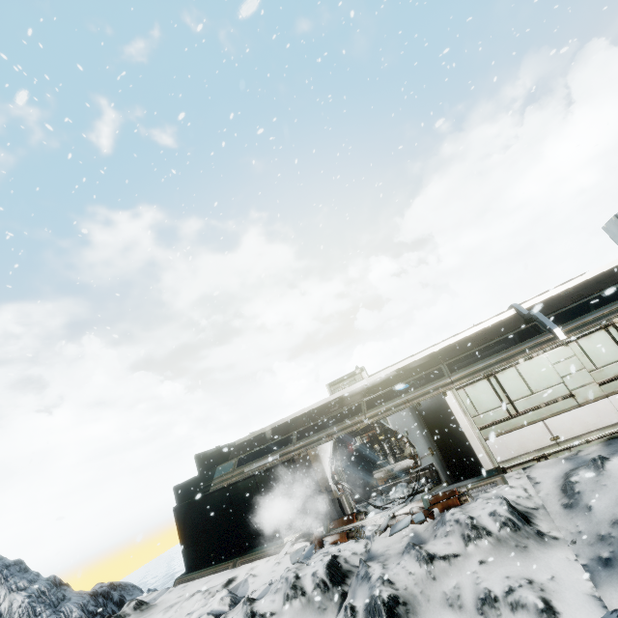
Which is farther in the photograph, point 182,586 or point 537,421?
point 182,586

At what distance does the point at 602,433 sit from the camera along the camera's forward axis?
9016 mm

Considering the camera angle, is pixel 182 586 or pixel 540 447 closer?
pixel 540 447

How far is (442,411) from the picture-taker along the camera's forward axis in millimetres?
11000

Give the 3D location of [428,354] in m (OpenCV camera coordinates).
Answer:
(5.42, 2.09, 14.05)

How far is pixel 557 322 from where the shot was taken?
1547cm

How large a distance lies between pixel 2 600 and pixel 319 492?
12804mm

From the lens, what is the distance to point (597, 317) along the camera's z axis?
989cm

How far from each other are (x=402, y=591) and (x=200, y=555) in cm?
1130

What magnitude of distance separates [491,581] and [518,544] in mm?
1135

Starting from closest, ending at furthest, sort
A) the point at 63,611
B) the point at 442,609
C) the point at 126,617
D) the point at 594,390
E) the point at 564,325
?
the point at 442,609 < the point at 594,390 < the point at 564,325 < the point at 126,617 < the point at 63,611

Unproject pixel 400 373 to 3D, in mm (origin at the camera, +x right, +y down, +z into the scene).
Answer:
(4178, 2940, 14148)

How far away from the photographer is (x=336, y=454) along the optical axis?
41.1ft

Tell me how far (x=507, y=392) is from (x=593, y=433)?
2.32 meters

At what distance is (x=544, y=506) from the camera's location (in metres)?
7.79

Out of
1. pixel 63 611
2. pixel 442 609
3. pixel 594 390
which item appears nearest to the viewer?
pixel 442 609

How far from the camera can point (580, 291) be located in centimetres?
1177

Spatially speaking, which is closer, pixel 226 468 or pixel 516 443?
pixel 516 443

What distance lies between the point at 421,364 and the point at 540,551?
7.76 meters

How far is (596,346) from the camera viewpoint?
940 cm

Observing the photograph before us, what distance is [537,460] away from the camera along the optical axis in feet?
31.3

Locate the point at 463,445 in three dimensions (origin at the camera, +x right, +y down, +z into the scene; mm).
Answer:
(5294, 4667, 10555)

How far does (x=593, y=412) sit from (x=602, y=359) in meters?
1.60
